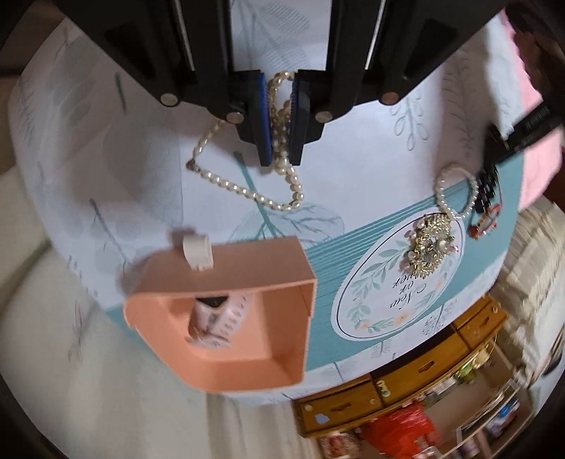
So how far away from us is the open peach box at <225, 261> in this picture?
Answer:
Approximately 13.2 cm.
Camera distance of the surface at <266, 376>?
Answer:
The camera is 20.2 cm from the surface at <266, 376>.
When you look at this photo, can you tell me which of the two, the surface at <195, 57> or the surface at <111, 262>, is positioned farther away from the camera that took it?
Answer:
My answer is the surface at <111, 262>.
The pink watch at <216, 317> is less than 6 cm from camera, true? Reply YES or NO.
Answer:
NO
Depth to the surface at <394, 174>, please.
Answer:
I'd say 15.2 cm.
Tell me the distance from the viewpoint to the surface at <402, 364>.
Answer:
The surface at <402, 364> sits about 69.1 cm away.
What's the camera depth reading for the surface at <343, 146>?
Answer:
Looks like 13.6 cm.
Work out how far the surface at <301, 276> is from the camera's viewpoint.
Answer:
I'd say 11.8 cm.
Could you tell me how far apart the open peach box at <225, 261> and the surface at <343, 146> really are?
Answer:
Roughly 10.8 cm.
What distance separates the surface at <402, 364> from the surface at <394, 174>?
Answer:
About 99.8 cm, straight-line.
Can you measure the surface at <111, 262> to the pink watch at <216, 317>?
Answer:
Somewhere around 11.4 cm.
